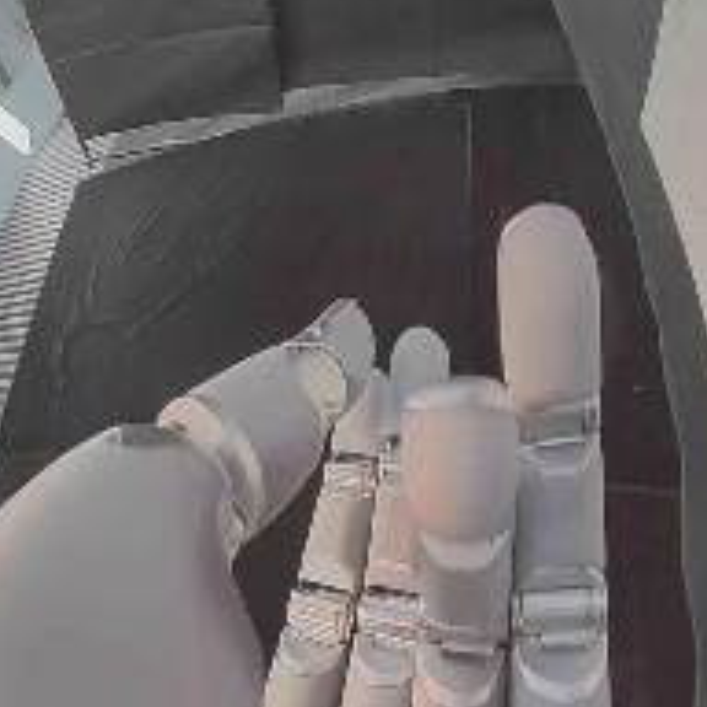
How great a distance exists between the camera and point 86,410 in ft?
3.092

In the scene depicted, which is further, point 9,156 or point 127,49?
point 9,156

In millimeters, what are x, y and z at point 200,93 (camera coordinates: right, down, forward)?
(-378, -573, 1276)

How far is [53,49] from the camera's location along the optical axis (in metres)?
1.171

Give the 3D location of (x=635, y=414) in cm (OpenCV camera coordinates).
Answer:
(44.7, 5.5, 75.0)

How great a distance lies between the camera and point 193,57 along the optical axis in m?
1.201

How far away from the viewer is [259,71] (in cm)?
122.0

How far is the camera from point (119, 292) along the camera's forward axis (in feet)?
3.637

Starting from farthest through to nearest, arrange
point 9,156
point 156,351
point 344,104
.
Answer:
point 9,156, point 344,104, point 156,351

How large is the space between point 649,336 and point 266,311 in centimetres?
68.6

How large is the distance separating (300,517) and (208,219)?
2.234 ft

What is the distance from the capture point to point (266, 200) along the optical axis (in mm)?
1143

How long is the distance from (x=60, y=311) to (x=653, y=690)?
4.452ft

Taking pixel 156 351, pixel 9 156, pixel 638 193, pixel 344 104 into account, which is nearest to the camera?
pixel 638 193

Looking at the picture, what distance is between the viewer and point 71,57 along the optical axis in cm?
119.7

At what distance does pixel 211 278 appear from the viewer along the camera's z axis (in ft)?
3.455

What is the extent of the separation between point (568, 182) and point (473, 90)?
336mm

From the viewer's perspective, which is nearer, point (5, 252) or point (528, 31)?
point (528, 31)

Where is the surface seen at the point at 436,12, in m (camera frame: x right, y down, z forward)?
(0.209, -0.624, 1.103)

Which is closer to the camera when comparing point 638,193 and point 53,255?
point 638,193

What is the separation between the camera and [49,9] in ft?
3.589

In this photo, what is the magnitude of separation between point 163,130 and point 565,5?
4.186ft

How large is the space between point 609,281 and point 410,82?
0.655 meters
